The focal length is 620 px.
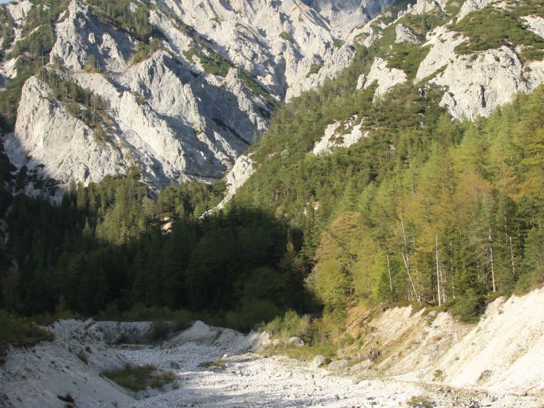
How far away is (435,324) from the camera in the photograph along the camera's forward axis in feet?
186

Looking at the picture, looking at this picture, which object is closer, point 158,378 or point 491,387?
point 491,387

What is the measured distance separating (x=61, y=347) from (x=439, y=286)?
114 ft

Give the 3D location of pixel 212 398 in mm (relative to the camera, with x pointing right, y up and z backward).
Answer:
(-4528, -15256, -50723)

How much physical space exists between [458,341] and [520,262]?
9.93 m

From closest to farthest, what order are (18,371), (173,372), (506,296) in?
1. (18,371)
2. (506,296)
3. (173,372)

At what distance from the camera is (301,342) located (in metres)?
77.5

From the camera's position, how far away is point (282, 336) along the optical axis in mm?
80130

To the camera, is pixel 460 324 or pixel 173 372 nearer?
pixel 460 324

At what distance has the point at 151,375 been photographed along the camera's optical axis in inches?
2357

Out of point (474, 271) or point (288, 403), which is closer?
point (288, 403)

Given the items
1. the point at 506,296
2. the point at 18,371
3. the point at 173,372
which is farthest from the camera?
the point at 173,372

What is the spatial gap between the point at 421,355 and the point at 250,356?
28748mm

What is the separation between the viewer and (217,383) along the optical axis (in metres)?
58.9

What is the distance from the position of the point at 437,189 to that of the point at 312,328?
79.4ft

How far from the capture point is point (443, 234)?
204ft

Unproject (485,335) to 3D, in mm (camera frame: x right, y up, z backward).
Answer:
(17475, -10615, -50186)

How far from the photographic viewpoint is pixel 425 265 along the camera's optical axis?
211 feet

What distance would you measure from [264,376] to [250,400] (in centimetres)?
1240

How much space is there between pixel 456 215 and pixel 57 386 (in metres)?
39.0

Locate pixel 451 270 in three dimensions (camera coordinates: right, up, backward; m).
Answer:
(18.31, -6.63, -61.99)

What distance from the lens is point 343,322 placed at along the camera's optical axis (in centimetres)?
7841

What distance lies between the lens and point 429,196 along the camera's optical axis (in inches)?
2691
